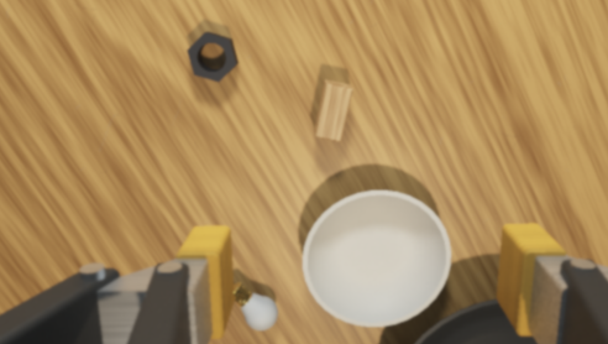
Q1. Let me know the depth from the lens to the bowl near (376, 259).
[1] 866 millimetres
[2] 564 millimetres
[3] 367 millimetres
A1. [3] 367 millimetres

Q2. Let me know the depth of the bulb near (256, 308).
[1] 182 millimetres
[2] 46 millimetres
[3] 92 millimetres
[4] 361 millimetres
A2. [4] 361 millimetres

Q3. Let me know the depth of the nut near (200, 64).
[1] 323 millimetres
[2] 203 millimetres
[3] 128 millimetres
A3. [1] 323 millimetres

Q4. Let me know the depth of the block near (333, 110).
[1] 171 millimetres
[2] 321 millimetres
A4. [2] 321 millimetres

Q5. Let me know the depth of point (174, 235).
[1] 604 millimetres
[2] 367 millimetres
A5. [2] 367 millimetres

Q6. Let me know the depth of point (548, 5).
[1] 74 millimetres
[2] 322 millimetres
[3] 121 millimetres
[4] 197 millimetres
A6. [2] 322 millimetres

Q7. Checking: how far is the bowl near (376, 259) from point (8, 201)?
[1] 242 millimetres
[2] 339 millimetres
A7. [1] 242 millimetres

